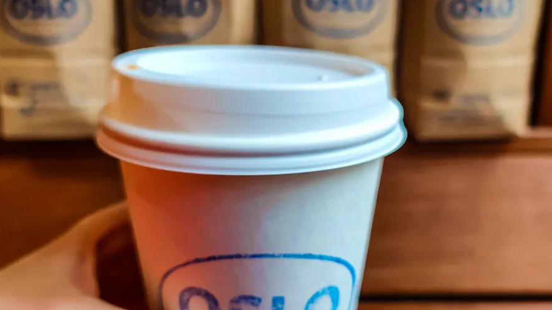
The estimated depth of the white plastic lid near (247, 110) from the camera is twenty-two centimetres.
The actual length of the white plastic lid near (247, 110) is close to eight centimetres.
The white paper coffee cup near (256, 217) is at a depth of twenty-three centimetres.
